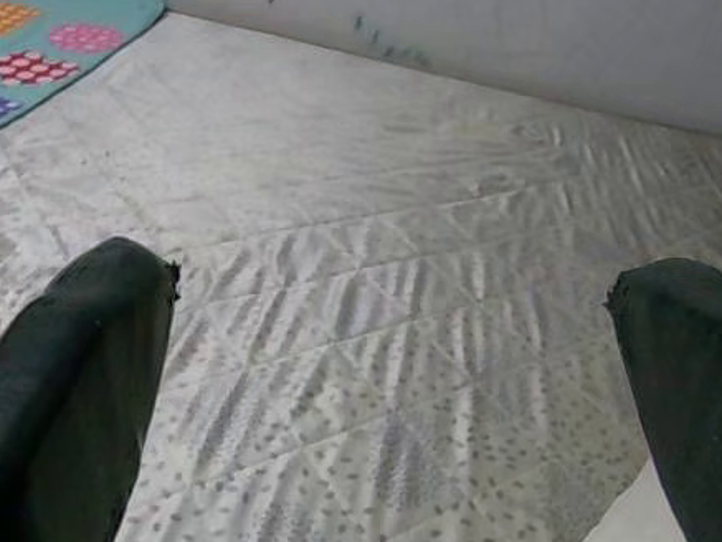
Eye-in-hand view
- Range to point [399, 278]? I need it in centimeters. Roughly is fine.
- Close to 75 centimeters.
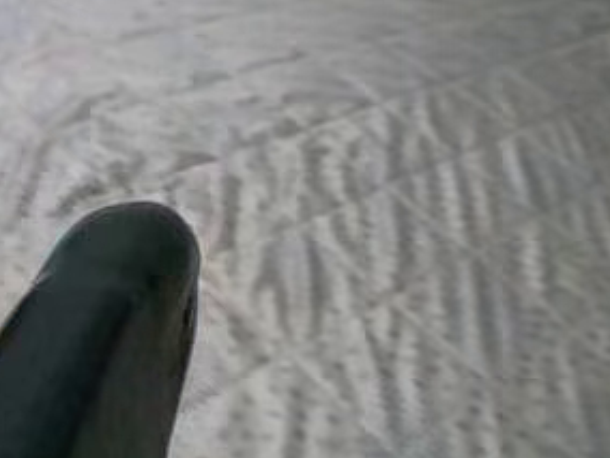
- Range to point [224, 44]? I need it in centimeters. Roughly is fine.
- Close to 84 centimeters.
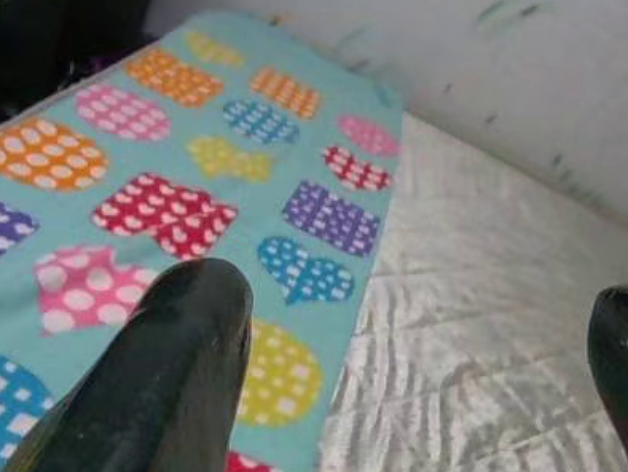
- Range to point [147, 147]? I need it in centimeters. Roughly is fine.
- Close to 84 centimeters.
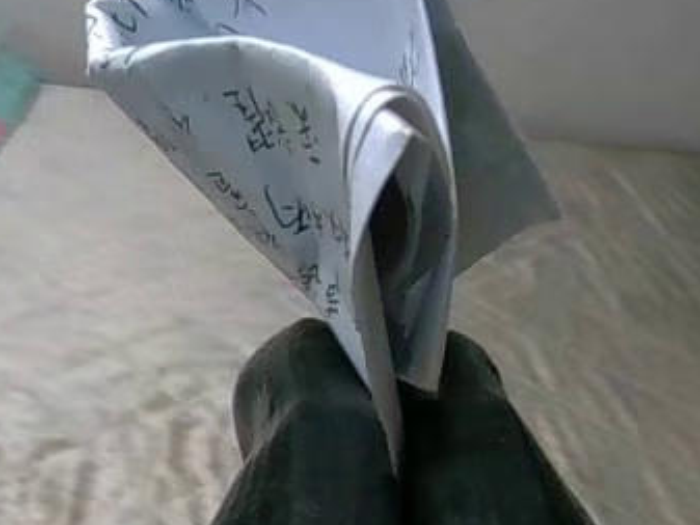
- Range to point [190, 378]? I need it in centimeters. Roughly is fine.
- Close to 72 centimeters.
